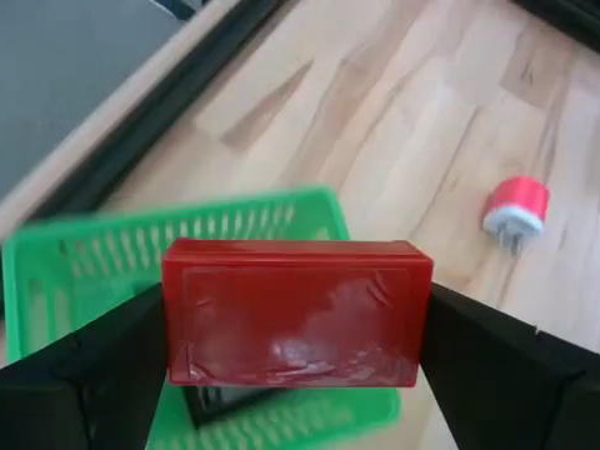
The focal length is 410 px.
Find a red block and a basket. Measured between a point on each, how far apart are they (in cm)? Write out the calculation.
Red block: pixel (296, 313), depth ≈ 9.1 cm
Basket: pixel (83, 264), depth ≈ 20.4 cm
Offset in the image plane ≈ 9.8 cm
Depth offset = 20.4 - 9.1 = 11.3 cm
Distance = √(offset in the image plane² + depth offset²) = √(9.8² + 11.3²) = 15.0 cm
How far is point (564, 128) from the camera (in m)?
0.337
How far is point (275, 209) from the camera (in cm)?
20.5
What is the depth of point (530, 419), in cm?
6.3
